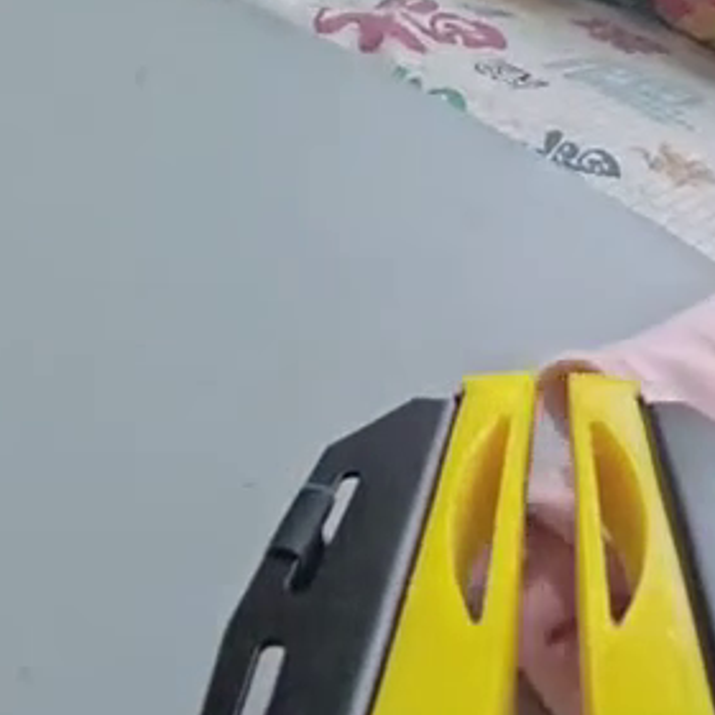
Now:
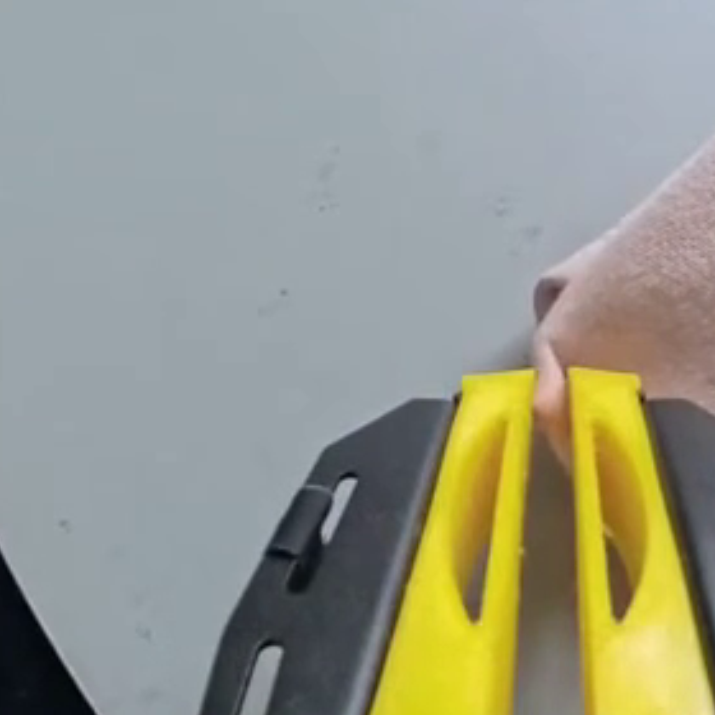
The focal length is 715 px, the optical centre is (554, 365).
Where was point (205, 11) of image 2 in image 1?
[176, 168]
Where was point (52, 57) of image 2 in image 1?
[20, 169]
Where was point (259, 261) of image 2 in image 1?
[220, 447]
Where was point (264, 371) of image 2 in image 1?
[223, 555]
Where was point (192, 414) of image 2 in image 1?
[153, 584]
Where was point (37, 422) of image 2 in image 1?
out of view
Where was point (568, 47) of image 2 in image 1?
[506, 286]
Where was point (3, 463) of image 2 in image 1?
out of view
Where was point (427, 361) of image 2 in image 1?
hidden
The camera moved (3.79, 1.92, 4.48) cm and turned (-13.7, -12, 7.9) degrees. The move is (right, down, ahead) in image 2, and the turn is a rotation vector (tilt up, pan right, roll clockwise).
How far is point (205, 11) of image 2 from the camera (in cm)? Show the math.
In image 1: (176, 168)
Lens distortion: too large to triangulate
Depth ≈ 39.8 cm
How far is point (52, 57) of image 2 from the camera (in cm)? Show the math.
In image 1: (20, 169)
Lens distortion: too large to triangulate
Depth ≈ 38.2 cm
